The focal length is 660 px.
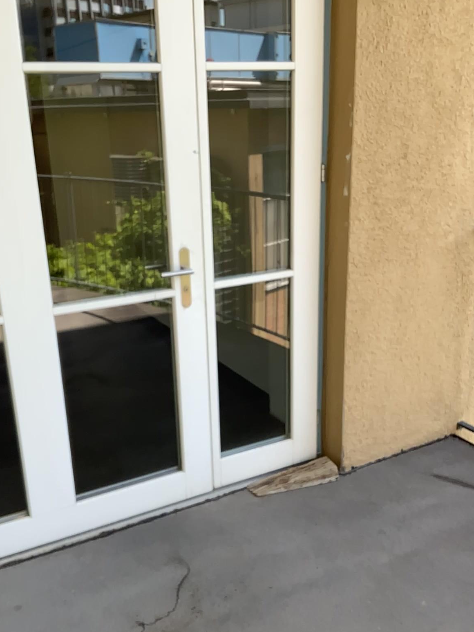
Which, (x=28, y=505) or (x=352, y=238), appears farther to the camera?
(x=352, y=238)

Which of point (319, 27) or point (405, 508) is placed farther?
point (405, 508)

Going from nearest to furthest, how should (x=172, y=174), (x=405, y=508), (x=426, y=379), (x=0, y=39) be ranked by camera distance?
(x=0, y=39) → (x=172, y=174) → (x=405, y=508) → (x=426, y=379)

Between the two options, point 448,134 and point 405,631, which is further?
point 448,134

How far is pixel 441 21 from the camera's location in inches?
101

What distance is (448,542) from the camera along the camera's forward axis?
2.41 meters

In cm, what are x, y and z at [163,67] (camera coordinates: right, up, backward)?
(-25, 86, -227)

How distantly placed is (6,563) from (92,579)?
0.35m

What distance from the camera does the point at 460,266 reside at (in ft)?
9.76

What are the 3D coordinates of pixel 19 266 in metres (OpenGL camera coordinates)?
(-0.72, 0.16, -2.16)

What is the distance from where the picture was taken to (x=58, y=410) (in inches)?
93.3

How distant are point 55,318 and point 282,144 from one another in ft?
3.67

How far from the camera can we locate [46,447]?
2.38 metres

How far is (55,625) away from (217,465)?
939 mm

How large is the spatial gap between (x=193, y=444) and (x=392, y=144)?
1449 millimetres

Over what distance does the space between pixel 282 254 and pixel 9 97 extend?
1221 mm

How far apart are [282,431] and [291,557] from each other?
711mm

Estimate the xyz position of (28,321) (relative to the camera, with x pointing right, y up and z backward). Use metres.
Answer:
(-0.71, -0.02, -2.22)

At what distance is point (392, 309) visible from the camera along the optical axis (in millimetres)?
2832

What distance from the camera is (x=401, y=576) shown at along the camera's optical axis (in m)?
2.25

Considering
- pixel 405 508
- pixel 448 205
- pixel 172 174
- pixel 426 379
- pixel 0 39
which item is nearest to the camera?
pixel 0 39

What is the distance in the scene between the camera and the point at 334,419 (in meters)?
2.90

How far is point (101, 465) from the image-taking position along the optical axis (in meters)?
2.58
